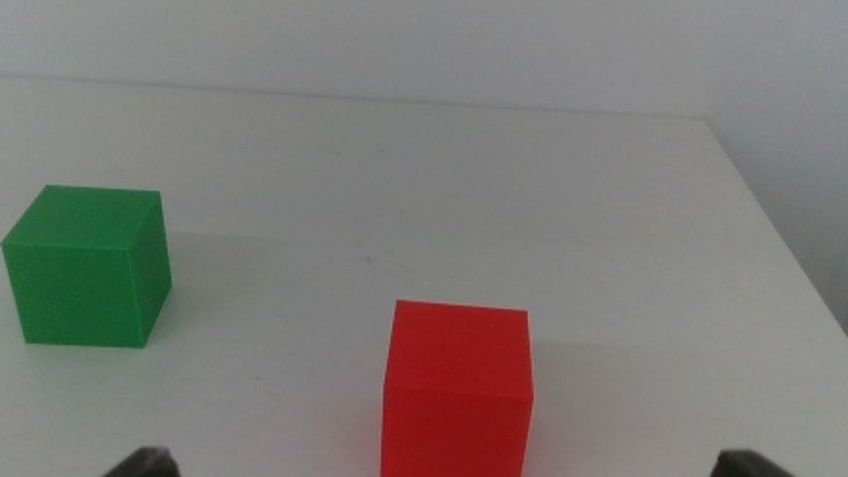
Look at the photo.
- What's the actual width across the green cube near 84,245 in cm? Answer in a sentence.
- It measures about 7.2 centimetres.
